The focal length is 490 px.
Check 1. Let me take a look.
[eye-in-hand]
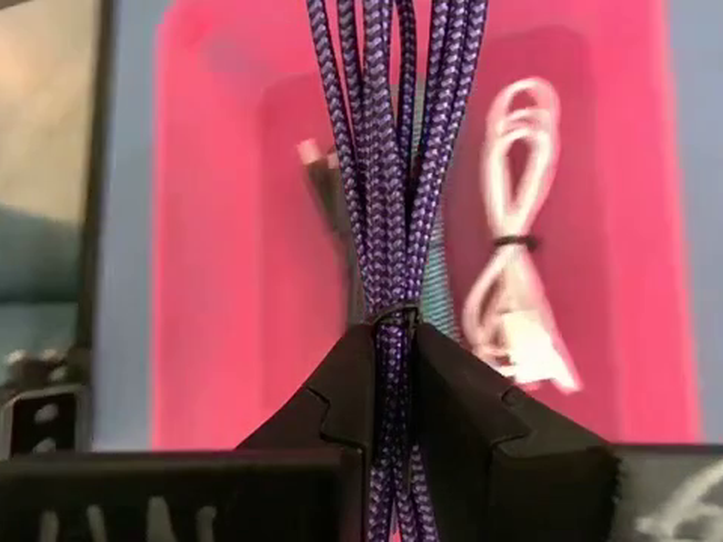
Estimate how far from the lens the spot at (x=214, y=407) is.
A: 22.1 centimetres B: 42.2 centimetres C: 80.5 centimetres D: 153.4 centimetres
A
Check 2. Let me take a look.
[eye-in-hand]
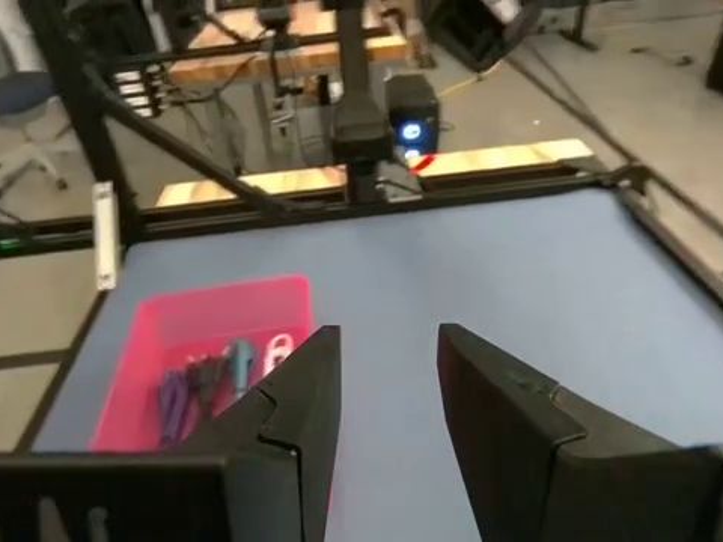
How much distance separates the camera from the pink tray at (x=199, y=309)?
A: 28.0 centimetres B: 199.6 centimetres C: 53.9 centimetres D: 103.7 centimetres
C
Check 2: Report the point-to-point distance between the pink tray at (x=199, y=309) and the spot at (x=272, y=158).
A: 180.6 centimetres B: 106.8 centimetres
A
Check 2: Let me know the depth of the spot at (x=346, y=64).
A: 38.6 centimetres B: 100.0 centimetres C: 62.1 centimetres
C
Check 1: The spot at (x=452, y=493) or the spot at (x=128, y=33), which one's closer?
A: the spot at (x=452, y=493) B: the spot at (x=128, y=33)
A
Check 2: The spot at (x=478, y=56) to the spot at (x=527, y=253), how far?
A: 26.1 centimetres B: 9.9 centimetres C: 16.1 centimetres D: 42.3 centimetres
D
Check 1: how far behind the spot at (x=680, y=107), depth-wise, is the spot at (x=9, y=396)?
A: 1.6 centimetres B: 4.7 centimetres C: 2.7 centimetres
B
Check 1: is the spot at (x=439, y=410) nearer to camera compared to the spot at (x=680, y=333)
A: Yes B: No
A
